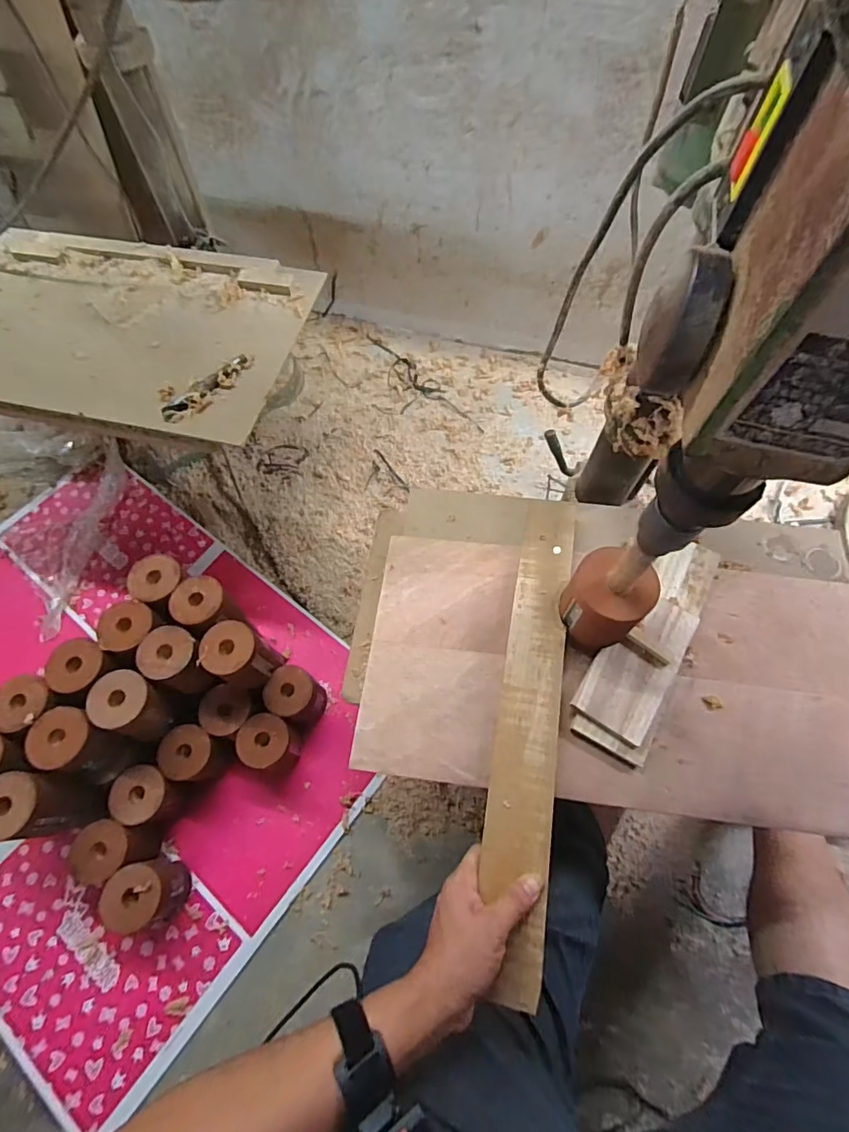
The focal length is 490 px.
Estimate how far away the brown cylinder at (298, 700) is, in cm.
81.1
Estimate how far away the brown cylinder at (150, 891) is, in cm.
70.6
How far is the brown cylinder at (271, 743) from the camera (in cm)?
78.3
